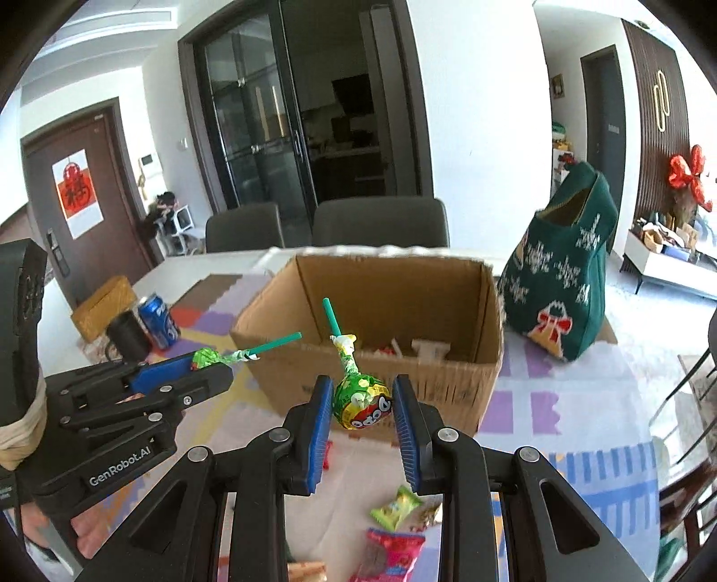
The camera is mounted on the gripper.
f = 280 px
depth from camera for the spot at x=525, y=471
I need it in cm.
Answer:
Around 5.4 centimeters.
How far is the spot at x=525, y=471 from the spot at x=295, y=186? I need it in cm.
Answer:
approx 182.0 centimeters
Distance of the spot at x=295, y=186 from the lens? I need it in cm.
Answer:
Depth: 160.9 centimeters.
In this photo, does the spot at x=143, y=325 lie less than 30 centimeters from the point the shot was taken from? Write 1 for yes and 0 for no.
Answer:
0
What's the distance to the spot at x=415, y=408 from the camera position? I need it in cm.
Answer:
The depth is 9.0 centimeters.
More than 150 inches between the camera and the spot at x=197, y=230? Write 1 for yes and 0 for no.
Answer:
0
